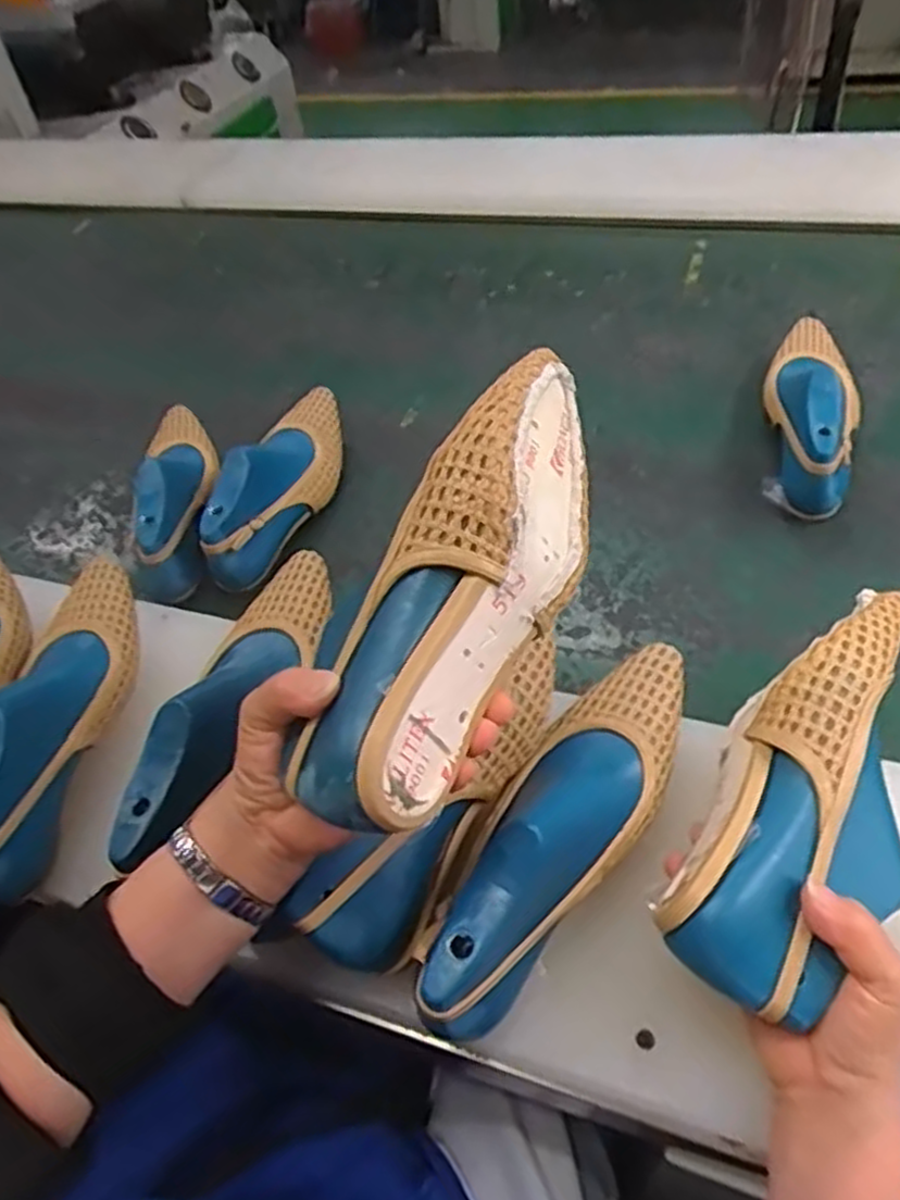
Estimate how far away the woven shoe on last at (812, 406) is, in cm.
75.5
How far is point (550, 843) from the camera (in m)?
0.408
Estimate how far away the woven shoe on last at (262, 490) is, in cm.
76.4
